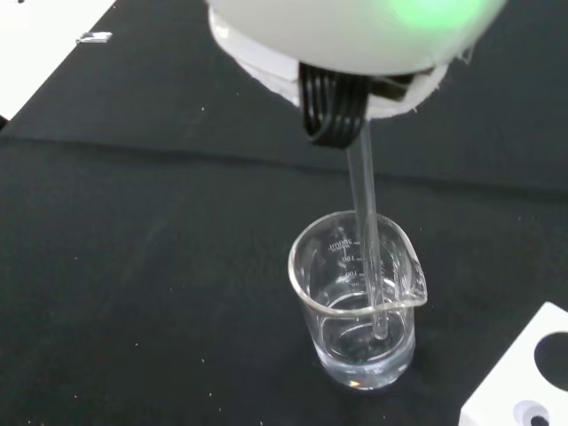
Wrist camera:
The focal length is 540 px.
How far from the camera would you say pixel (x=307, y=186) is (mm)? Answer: roughly 458 millimeters
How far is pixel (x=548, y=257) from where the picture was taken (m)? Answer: roughly 0.377 meters
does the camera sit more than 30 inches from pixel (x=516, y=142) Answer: no
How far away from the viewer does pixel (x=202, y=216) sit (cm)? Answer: roughly 45.8 centimeters
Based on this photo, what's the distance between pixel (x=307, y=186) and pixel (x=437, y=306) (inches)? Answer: roughly 5.9 inches
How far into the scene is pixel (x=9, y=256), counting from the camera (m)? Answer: roughly 0.466 meters
